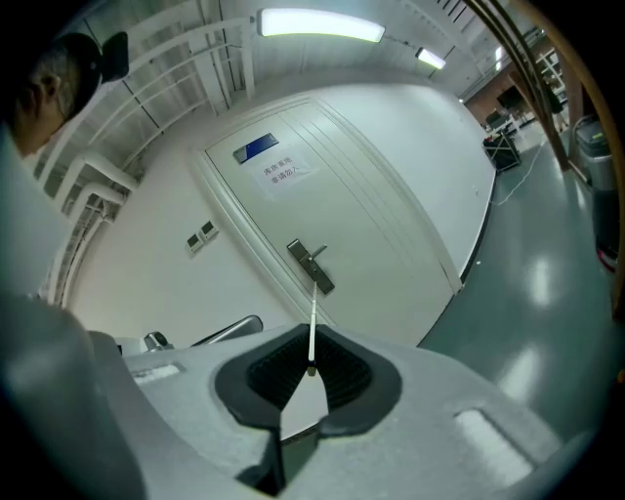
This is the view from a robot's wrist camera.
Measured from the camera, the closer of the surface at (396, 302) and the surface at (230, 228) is the surface at (230, 228).
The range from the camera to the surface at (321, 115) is 0.860 metres.
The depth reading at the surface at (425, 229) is 0.899 metres.
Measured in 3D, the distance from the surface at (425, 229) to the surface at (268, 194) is 1.060 metres.
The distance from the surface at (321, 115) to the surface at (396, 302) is 1.386 metres.
